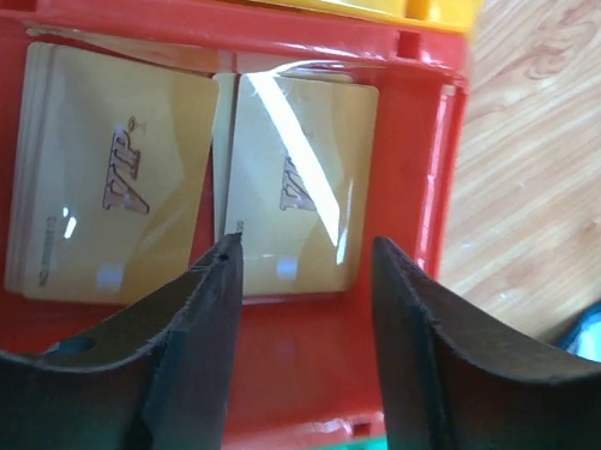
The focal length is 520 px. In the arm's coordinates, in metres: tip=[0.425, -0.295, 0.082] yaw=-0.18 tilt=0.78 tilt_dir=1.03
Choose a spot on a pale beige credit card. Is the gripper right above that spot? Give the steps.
Pale beige credit card: pixel (302, 119)
Spot straight below the gripper: (259, 206)
Gap right in the picture ≈ 0.016 m
Gap up in the picture ≈ 0.033 m
Picture right, in the arm's axes = (cos(yaw), sin(yaw)) = (cos(-0.18), sin(-0.18)) = (0.984, -0.179)
Picture up, in the arm's axes = (-sin(yaw), cos(yaw)) = (0.179, 0.984)
Move = gap right × picture right + gap up × picture up = 0.016 × (0.984, -0.179) + 0.033 × (0.179, 0.984) = (0.022, 0.030) m
New position = tip + move = (0.425, -0.295) + (0.022, 0.030) = (0.447, -0.265) m
Length of the move = √(0.022² + 0.030²) = 0.037 m
Lined up (within 0.02 m)? 0.037 ≥ 0.02, so no
